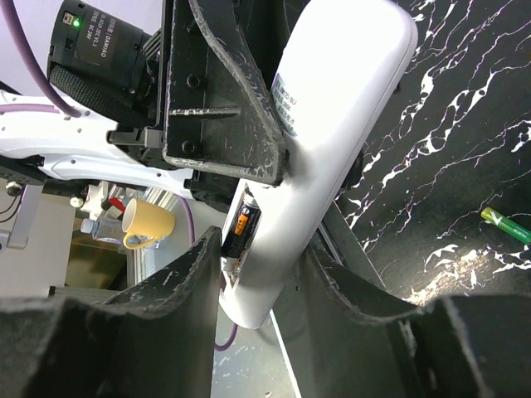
How far must I push the gripper forward so the fingertips line up with the green battery? No need to be exact. Say it as you would aloud.
seven centimetres
Would lining up on the green battery mean heading right? Return a boolean.
true
